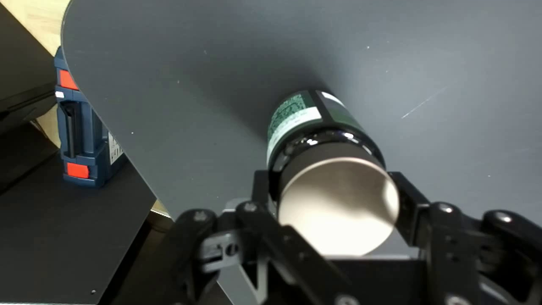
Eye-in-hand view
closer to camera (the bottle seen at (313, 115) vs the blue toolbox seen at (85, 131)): the bottle
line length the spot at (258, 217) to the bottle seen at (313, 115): 0.081 meters
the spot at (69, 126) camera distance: 0.747 meters
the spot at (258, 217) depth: 0.115 meters
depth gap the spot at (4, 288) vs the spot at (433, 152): 0.321 meters
